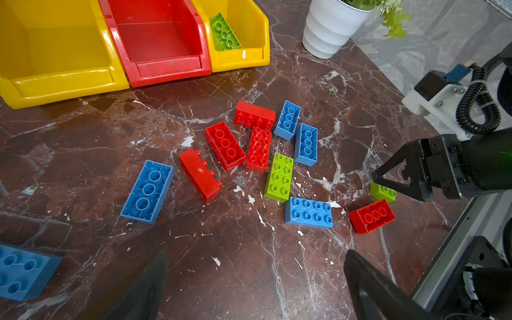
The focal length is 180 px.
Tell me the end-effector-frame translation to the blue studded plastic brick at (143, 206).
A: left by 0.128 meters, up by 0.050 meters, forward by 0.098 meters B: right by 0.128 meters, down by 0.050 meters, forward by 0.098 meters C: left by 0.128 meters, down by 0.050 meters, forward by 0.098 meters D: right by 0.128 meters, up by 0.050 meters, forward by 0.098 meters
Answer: C
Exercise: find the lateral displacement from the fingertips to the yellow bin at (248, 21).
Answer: Left by 0.013 meters.
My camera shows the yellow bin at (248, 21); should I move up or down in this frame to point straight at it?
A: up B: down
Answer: A
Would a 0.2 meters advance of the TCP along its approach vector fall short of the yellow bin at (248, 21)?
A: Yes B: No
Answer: A
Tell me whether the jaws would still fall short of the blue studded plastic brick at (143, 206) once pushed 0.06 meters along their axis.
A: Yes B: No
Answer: A
